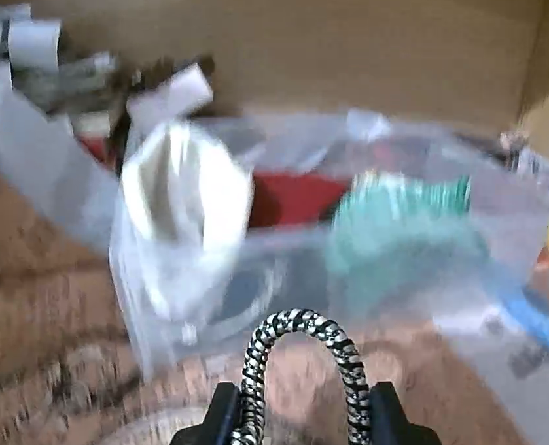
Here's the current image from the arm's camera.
**Question:** At what distance from the camera does point x=172, y=157 appear? Reply in plain English.
**Answer:** Relative to the camera, point x=172, y=157 sits at a depth of 0.209 m.

**Question:** Need to know how much deeper point x=276, y=148 is than the bin near x=150, y=296. Reply in plain English.
**Answer:** The depth of point x=276, y=148 exceeds that of the bin near x=150, y=296 by 0.178 m.

**Question:** Can you measure point x=365, y=352 to the bin near x=150, y=296? Reply in plain English.
**Answer:** The straight-line distance between point x=365, y=352 and the bin near x=150, y=296 is 0.120 m.

**Question:** With the white cloth near x=182, y=191 as zero, what's the depth of point x=6, y=272? Reply in plain English.
**Answer:** Relative to the camera, point x=6, y=272 is deeper than the white cloth near x=182, y=191 by 0.038 m.

**Question:** Could you estimate how far point x=365, y=352 is from the camera? Reply in plain English.
**Answer:** The distance from the camera to point x=365, y=352 is 0.208 m.

